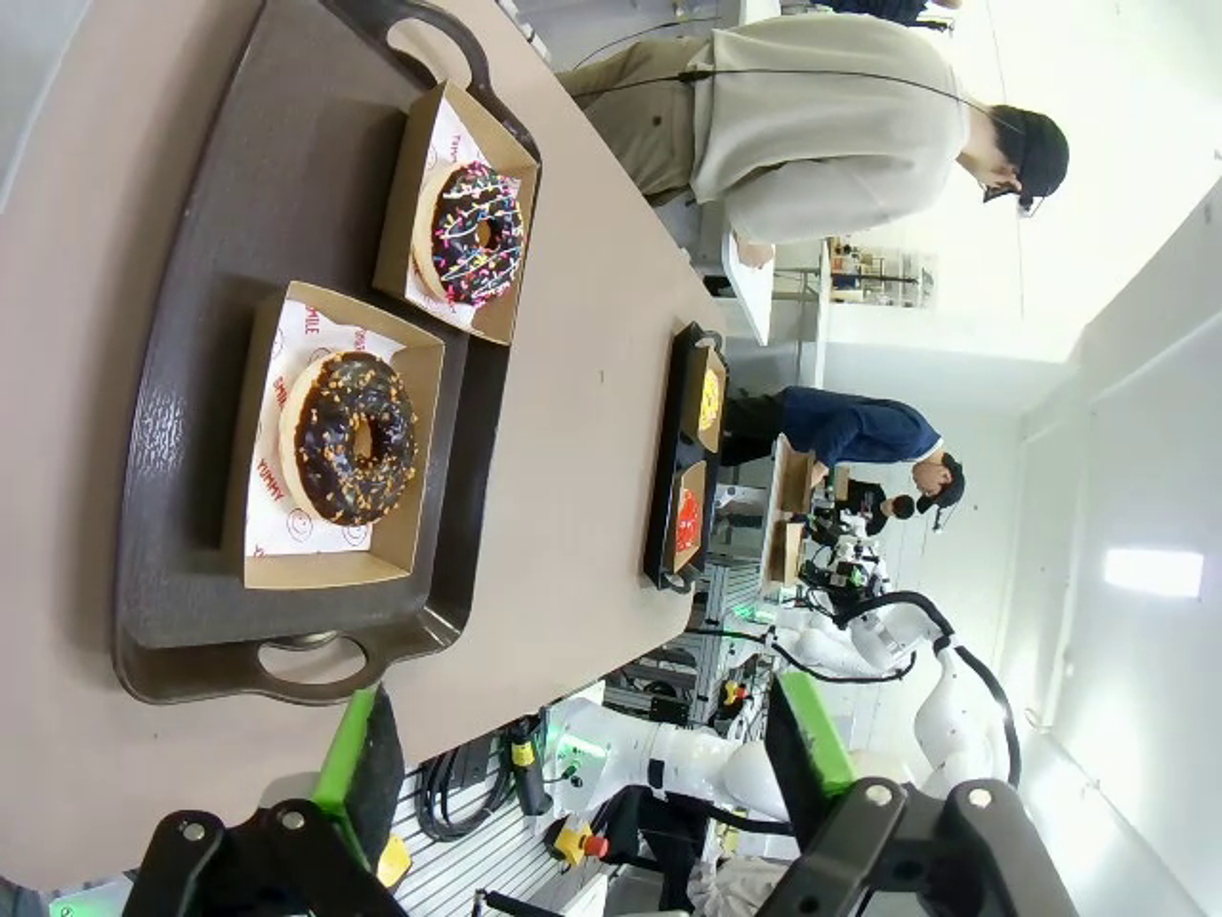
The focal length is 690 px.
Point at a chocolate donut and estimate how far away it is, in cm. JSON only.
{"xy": [346, 421], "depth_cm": 33.5}
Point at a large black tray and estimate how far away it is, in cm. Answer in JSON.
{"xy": [287, 205], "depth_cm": 32.2}
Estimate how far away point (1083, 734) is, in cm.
261.5
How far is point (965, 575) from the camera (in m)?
4.219
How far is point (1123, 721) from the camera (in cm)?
226.8
